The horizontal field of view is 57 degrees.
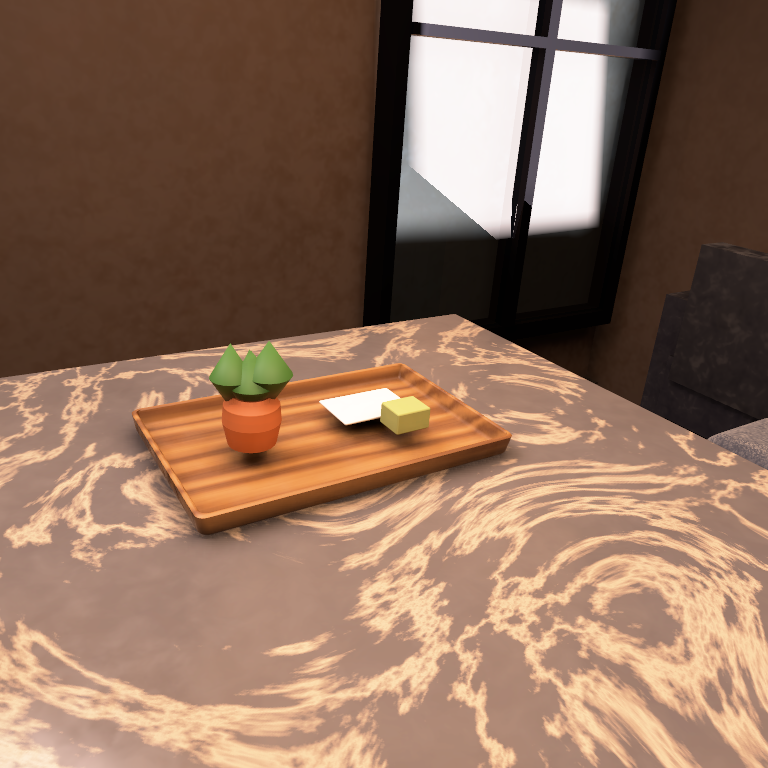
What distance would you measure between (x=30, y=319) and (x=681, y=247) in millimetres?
2194

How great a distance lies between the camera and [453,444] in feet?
3.617

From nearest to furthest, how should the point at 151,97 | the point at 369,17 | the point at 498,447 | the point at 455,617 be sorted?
the point at 455,617 < the point at 498,447 < the point at 151,97 < the point at 369,17

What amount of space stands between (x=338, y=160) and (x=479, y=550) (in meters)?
1.526

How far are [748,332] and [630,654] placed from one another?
1279mm

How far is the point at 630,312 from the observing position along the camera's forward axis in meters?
2.860

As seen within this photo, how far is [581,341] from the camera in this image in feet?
9.884

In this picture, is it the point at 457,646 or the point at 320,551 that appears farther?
the point at 320,551

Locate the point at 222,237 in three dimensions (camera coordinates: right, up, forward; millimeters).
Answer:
(-458, 416, 2000)

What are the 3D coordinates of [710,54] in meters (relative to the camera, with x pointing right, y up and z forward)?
(1.113, 1.123, 2.402)

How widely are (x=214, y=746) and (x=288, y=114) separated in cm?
173.4

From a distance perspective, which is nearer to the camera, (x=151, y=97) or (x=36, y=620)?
(x=36, y=620)

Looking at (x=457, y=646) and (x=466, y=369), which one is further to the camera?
(x=466, y=369)

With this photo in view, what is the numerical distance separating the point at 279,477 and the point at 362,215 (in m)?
1.400

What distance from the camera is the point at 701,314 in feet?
6.080

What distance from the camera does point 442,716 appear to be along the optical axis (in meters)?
0.643

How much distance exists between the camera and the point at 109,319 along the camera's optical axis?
75.56 inches

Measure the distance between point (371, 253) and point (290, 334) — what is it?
0.362 metres

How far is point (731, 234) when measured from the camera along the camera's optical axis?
2.443 m

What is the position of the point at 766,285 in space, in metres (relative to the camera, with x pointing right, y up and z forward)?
(0.919, 0.237, 1.694)

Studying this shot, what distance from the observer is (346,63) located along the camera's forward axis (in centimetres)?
199.9

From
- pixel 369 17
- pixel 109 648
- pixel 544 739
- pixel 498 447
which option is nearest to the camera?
pixel 544 739

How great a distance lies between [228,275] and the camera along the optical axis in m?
2.053
